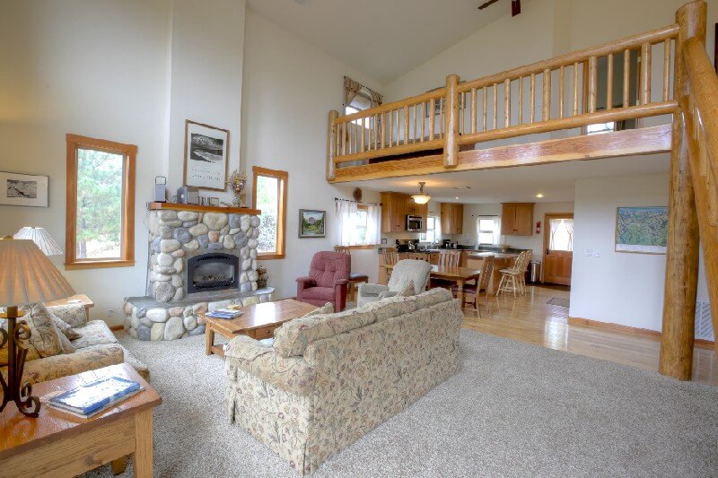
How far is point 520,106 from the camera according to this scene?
3.98 m

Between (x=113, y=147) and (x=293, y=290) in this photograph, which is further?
(x=293, y=290)

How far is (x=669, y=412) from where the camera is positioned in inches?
111

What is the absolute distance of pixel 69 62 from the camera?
12.9 feet

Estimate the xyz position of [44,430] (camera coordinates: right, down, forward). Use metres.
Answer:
(-1.24, 0.75, 1.37)

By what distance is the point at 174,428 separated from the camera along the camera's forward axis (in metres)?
2.39

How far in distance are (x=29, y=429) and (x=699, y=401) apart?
460 centimetres

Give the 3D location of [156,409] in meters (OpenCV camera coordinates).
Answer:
(-1.53, 1.29, 2.64)

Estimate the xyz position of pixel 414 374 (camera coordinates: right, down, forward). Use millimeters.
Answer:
(444, 1089, 2797)

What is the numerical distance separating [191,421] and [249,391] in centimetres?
56

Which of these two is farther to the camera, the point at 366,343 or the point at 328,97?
the point at 328,97

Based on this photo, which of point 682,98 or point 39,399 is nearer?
point 39,399

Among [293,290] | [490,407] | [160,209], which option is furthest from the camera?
[293,290]

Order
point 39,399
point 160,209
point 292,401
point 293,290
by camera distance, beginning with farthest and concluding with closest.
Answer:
point 293,290
point 160,209
point 292,401
point 39,399

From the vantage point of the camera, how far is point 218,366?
136 inches

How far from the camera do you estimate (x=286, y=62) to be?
612 cm

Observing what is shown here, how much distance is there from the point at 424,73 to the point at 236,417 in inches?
295

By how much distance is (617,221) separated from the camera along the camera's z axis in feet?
17.1

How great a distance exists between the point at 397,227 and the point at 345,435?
20.9 feet

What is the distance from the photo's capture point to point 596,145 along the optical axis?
145 inches

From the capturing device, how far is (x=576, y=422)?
8.60 ft

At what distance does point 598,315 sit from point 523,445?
13.3 feet

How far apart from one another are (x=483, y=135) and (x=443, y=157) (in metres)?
0.58
